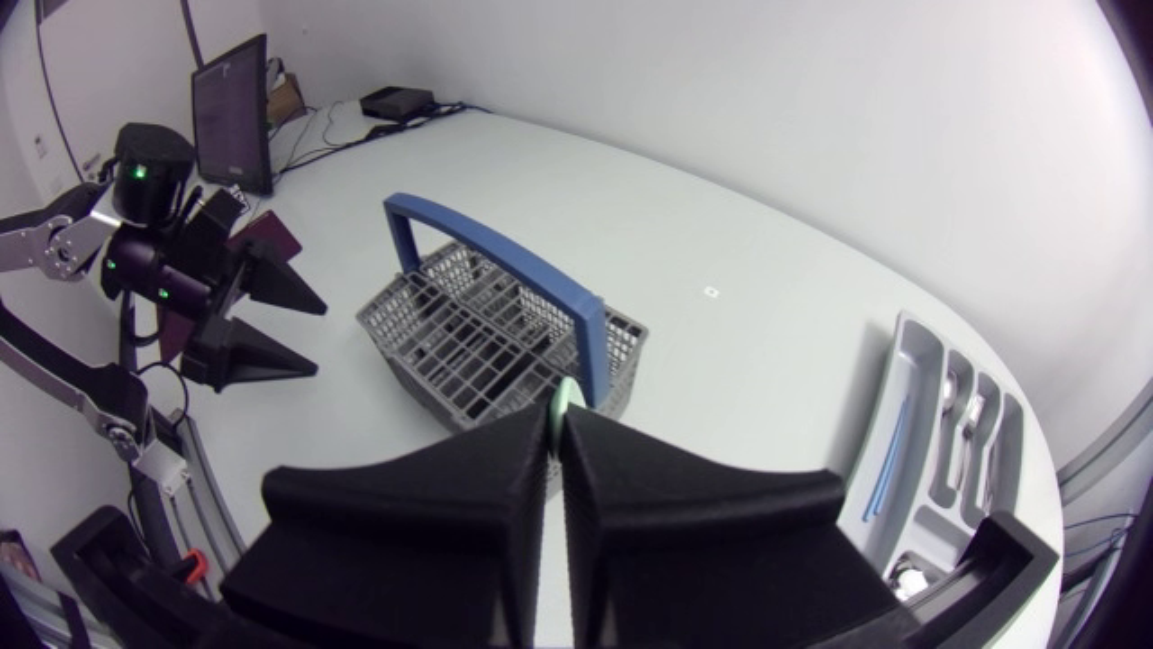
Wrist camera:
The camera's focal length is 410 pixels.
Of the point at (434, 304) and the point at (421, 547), the point at (421, 547) is higher.
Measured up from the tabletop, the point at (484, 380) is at 11.3cm.
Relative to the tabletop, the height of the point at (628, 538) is 32.9cm.
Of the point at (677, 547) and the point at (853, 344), the point at (677, 547) is higher.
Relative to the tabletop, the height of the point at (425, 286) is 11.9cm.
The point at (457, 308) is 11.8cm above the tabletop.
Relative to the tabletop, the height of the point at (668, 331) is 0.0cm.
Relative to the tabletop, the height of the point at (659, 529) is 32.9cm.
